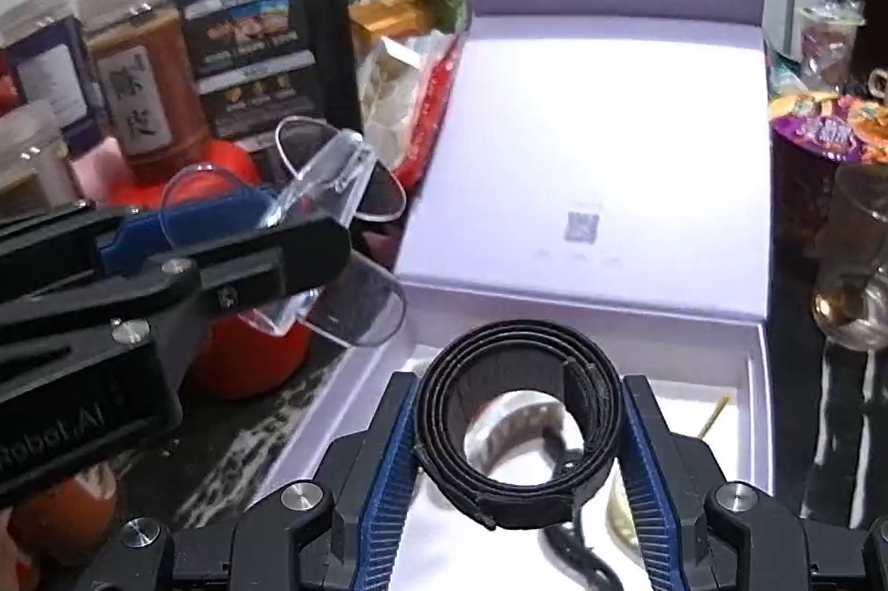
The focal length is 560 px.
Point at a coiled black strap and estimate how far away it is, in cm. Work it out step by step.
Position in the image: (493, 360)
Edge pixels: (416, 422), (620, 426)
Span in pixels = √((620 − 416)² + (426 − 422)²) = 204 px
Actual span ≈ 3.8 cm
Depth = focal length × actual span / span in pixels = 560 × 3.8 / 204 = 10.4 cm
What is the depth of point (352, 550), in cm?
6.7
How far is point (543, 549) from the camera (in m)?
0.249
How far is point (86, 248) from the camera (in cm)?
12.3
